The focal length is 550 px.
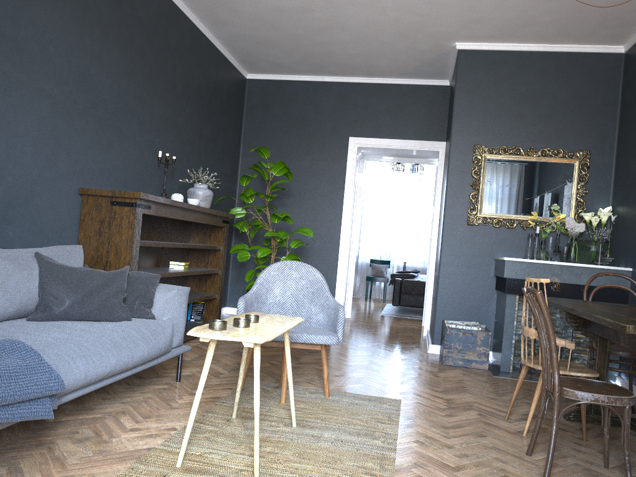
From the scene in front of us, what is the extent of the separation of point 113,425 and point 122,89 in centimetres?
261

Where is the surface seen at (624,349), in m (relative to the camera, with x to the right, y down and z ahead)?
(1.93, 0.64, 3.46)

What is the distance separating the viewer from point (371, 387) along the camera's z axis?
12.2 ft

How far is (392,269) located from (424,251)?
2.36ft

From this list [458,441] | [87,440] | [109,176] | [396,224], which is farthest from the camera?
[396,224]

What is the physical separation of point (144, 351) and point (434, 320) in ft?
10.6

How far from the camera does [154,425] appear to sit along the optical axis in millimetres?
2613

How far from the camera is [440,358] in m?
5.07

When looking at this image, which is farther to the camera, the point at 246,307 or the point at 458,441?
the point at 246,307

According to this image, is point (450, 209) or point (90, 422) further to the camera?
point (450, 209)

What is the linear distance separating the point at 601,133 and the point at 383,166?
6151mm

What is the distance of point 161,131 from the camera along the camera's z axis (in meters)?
4.80

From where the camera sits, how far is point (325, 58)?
238 inches

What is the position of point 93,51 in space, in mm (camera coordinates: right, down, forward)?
(-1529, -1331, 3749)

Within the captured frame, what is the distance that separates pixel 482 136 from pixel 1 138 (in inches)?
159

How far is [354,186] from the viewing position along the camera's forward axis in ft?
24.2

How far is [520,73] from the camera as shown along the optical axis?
523 centimetres

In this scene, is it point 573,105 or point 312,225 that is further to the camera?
point 312,225

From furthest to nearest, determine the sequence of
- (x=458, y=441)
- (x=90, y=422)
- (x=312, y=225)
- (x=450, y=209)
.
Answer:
(x=312, y=225)
(x=450, y=209)
(x=458, y=441)
(x=90, y=422)

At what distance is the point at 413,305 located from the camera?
8.19 metres

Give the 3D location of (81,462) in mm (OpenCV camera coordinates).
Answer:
(-914, 830, 2124)

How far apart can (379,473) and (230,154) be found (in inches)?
194

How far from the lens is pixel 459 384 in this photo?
404cm
